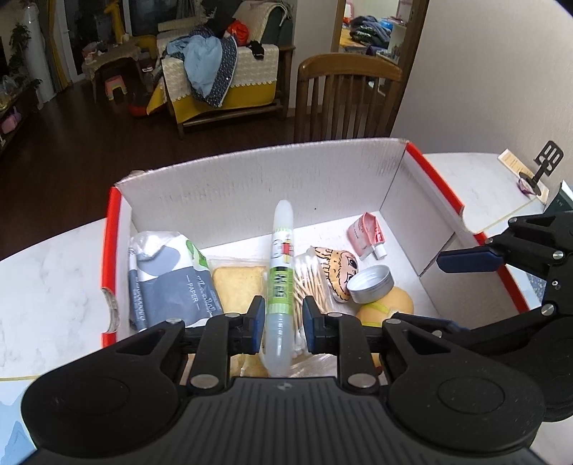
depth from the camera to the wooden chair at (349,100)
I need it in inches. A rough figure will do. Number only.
34
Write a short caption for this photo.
A gripper reaching toward a bin of assorted items
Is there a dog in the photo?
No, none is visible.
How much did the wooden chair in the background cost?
The photo can't tell me its price.
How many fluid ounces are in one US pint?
16 US fluid ounces
